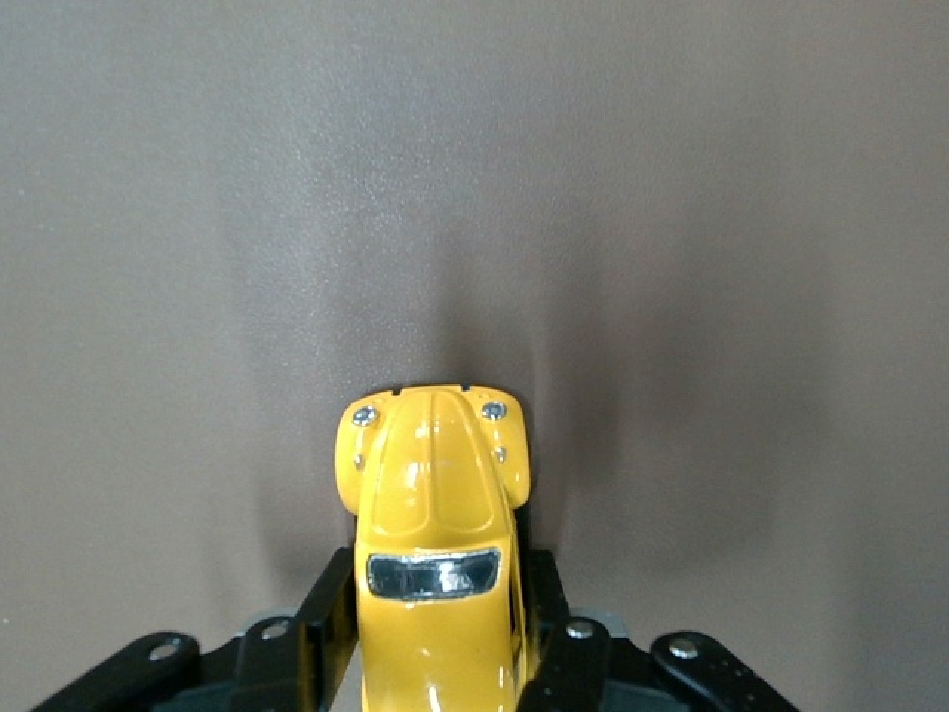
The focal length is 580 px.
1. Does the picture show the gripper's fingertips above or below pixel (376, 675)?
above
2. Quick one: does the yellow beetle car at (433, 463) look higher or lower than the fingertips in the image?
higher
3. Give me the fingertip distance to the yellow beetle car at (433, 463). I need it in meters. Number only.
0.056
